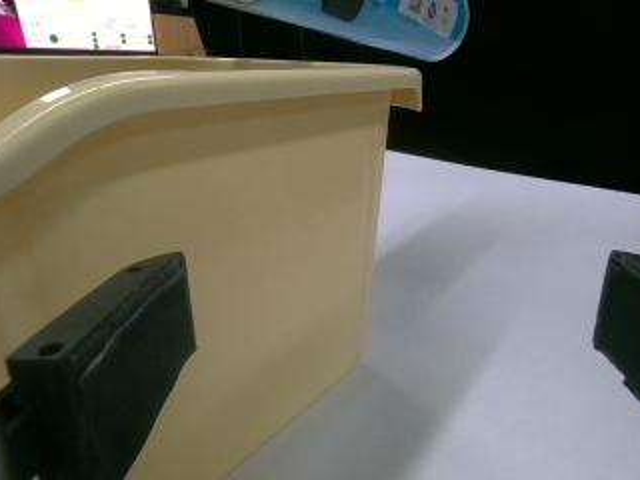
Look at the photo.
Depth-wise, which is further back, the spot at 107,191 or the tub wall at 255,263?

The tub wall at 255,263

